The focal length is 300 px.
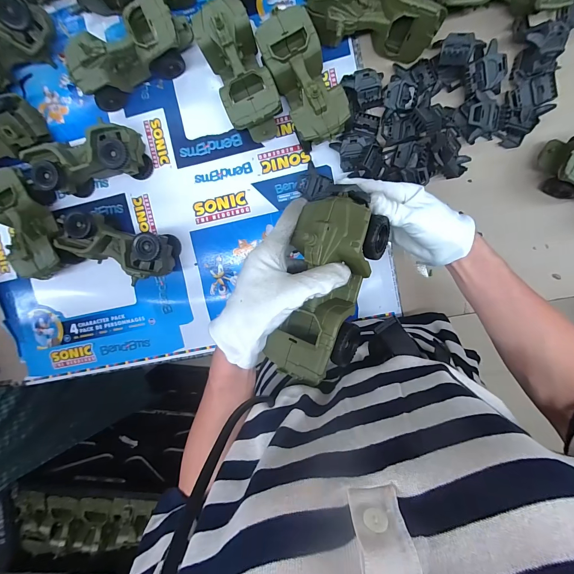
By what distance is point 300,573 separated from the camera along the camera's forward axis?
15.7 centimetres

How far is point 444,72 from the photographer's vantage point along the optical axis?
0.438m

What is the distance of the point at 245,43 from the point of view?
435 millimetres

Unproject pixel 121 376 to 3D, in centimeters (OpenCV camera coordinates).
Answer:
(-47.8, 25.7, 88.2)

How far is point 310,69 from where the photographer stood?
0.428m

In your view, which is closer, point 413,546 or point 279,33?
point 413,546

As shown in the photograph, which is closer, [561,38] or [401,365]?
[401,365]

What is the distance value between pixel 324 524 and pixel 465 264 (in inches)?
10.99

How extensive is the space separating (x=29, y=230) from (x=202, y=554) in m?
0.542

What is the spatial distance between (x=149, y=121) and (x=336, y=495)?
22.76 inches

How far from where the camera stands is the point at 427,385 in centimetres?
26.2

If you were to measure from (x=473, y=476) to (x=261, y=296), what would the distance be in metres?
0.193

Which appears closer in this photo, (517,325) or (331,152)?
(517,325)

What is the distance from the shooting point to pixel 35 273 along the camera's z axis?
19.30 inches

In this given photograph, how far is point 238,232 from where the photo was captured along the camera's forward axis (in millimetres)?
521

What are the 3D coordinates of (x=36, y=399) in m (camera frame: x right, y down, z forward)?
(-0.520, 0.232, 0.638)

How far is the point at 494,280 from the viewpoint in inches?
12.40

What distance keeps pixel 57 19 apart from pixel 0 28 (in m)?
0.094

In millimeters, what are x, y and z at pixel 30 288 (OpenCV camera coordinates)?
(-482, 2, 571)

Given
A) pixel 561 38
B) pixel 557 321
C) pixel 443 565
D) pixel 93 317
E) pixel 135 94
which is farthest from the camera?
pixel 93 317

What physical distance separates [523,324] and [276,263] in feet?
0.832

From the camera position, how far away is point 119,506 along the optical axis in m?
0.681

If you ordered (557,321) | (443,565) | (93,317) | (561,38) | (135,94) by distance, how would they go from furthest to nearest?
(93,317), (135,94), (561,38), (557,321), (443,565)
